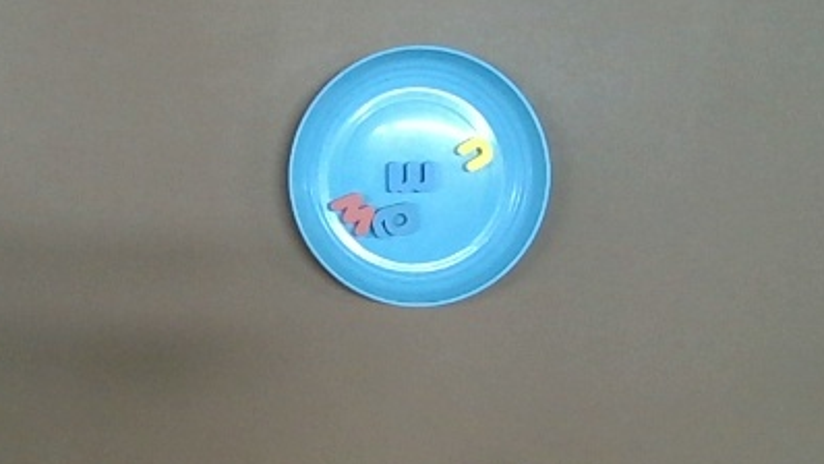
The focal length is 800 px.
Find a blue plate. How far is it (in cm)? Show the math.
Position in the image: (419, 164)
Opposite edges: (288, 176), (549, 176)
Apparent size = 549 - 288 = 261 px
Real size: about 19.7 cm
Depth = focal length * real size / apparent size = 800 * 19.7 / 261 = 60.4 cm
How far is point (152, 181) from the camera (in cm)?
62.9
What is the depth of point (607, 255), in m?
0.63
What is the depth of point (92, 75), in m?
0.62
